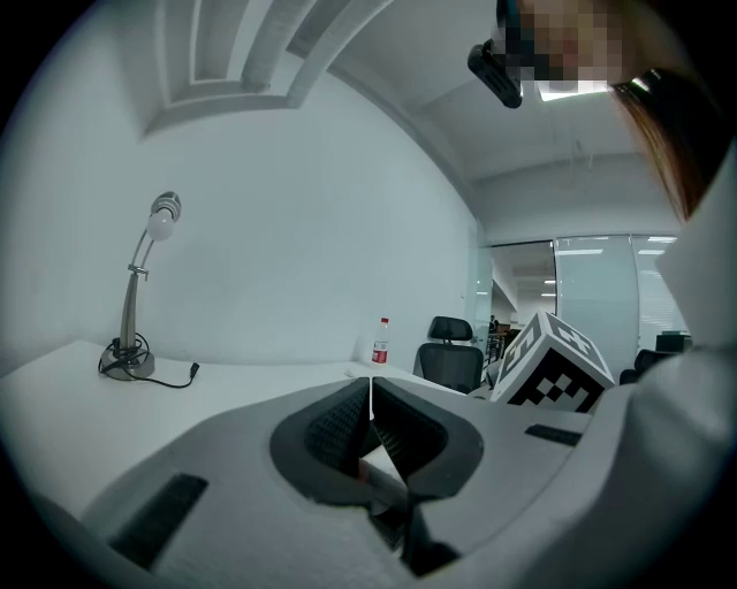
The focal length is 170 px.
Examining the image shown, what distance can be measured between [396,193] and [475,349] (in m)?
1.275

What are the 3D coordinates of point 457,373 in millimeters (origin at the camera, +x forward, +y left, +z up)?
(1153, -659, -601)

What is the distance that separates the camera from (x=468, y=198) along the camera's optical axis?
2.325 meters

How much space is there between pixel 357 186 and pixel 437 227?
78.9 centimetres

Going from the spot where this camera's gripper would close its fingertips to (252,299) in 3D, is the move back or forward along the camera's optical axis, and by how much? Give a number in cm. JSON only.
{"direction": "forward", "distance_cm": 41.5}

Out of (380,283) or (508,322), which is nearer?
(380,283)

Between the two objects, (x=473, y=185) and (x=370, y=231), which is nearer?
(x=370, y=231)

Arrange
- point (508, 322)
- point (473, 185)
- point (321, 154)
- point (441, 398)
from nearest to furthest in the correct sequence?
point (441, 398)
point (321, 154)
point (473, 185)
point (508, 322)

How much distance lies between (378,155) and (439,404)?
120.6 cm

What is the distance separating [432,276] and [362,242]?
671mm

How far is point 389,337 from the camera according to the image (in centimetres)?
96.0

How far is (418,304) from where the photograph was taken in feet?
3.731

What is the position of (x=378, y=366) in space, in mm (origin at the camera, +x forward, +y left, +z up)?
(727, -38, -321)

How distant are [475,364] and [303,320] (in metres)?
1.280

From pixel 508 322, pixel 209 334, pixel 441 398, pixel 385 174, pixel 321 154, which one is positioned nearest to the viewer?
pixel 441 398

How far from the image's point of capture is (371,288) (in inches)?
33.99

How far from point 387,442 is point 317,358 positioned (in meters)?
0.662

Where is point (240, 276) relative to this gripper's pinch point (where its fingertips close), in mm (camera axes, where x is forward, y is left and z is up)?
(389, 438, 109)

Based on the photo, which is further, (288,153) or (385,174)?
(385,174)

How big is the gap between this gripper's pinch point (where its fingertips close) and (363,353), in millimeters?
773

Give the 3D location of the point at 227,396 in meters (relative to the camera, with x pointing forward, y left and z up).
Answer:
(0.304, 0.334, -0.243)

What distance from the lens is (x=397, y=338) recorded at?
1011 mm

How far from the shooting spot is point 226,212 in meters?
0.457

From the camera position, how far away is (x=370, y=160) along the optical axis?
848 millimetres

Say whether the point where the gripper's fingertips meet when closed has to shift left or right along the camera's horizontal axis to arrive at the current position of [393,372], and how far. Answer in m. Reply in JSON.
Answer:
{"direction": "right", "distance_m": 0.097}

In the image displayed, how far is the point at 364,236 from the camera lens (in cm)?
82.8

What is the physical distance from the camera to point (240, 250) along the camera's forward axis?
0.496 m
